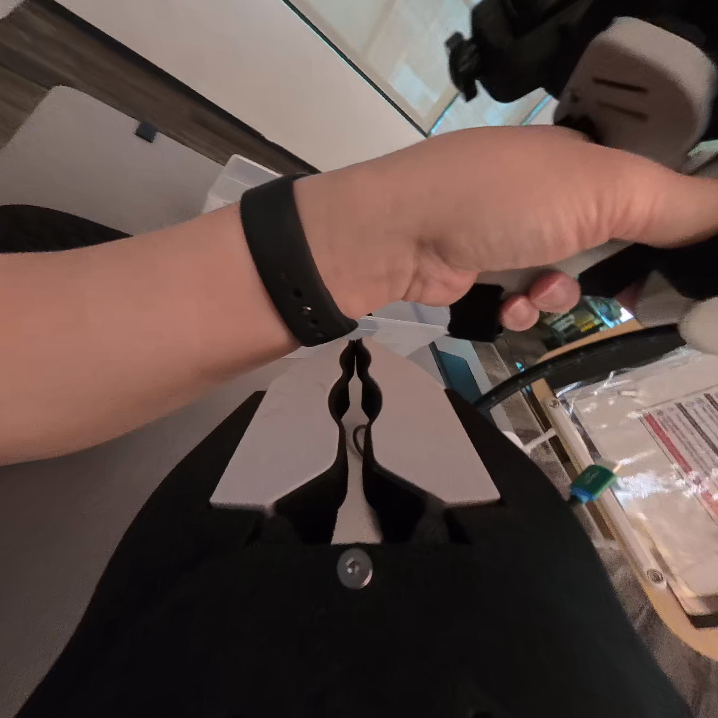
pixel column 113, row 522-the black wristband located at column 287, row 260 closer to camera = the black wristband located at column 287, row 260
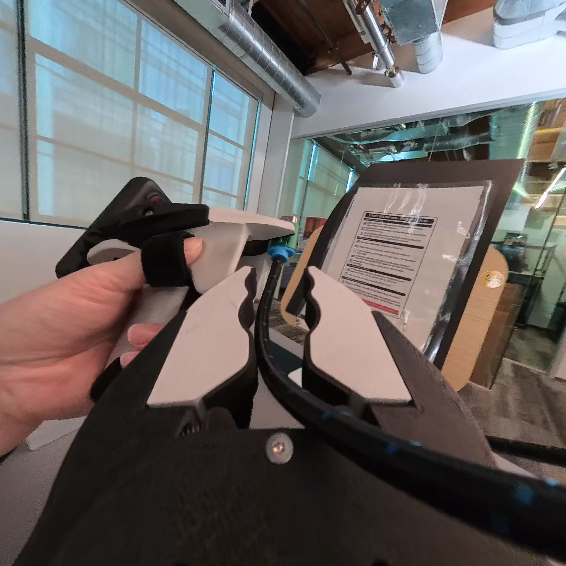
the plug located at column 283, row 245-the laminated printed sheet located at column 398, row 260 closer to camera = the plug
